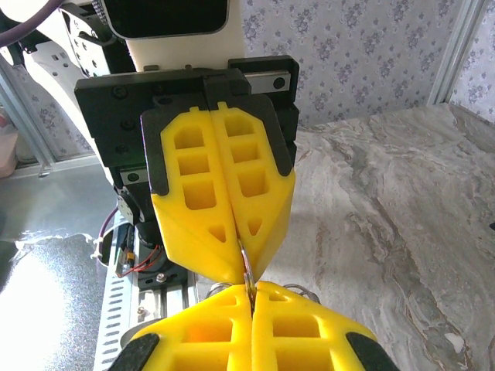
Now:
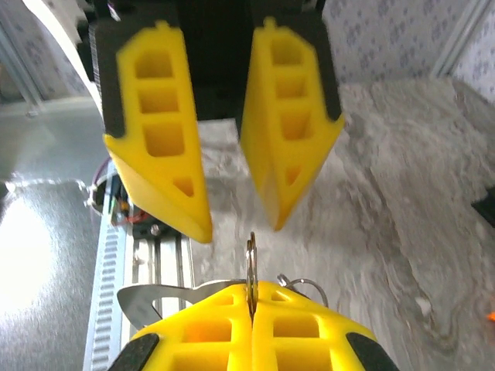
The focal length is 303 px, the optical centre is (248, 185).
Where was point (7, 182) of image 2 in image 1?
[16, 241]
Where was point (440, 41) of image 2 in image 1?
[430, 71]
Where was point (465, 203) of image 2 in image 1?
[483, 225]
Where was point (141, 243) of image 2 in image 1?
[146, 293]
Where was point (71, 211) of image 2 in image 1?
[77, 265]
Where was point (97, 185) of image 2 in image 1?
[103, 237]
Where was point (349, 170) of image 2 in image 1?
[355, 202]
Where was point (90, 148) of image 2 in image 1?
[98, 201]
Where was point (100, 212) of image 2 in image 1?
[106, 264]
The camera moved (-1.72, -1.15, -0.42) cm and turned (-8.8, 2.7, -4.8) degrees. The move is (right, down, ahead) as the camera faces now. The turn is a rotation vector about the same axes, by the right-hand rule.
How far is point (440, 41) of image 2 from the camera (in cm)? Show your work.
In image 1: (430, 71)
Lens distortion: small
Without the rotation = (430, 71) rotated by (8.8, -2.7, 4.8) degrees = (434, 35)
Shift in x = 434 - 440 = -6 px, too small to triangulate
Estimated depth ~ 77.3 cm
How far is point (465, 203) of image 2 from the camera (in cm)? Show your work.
In image 1: (483, 225)
Lens distortion: small
Without the rotation = (483, 225) rotated by (8.8, -2.7, 4.8) degrees = (456, 196)
Shift in x = 456 - 465 = -9 px, too small to triangulate
Estimated depth ~ 50.6 cm
